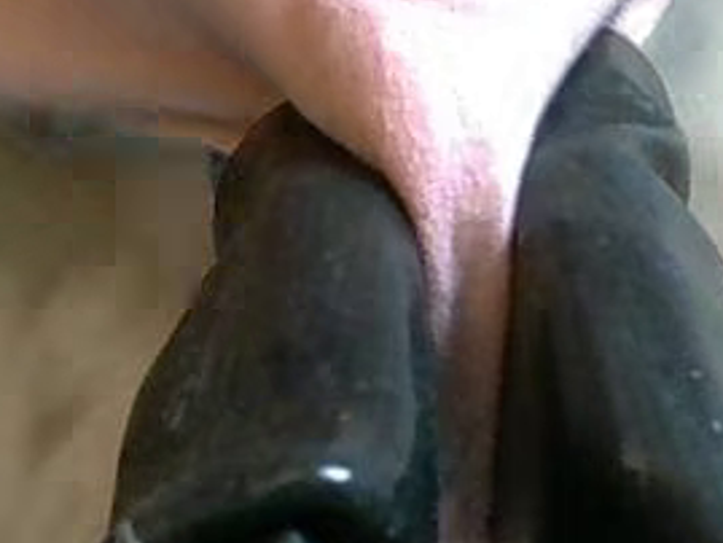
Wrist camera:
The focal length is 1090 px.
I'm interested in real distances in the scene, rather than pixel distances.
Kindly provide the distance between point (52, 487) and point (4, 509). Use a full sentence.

The vector from point (52, 487) to point (4, 509) has a length of 0.9 centimeters.

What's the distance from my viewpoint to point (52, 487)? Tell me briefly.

Point (52, 487) is at a depth of 13.9 centimeters.

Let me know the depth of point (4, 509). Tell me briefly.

The depth at point (4, 509) is 14.3 centimeters.

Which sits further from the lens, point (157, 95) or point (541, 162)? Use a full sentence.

Ranking point (541, 162) and point (157, 95) by depth, the farther comes out as point (157, 95).

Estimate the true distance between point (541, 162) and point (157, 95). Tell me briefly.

The distance separating point (541, 162) and point (157, 95) is roughly 4.1 centimeters.

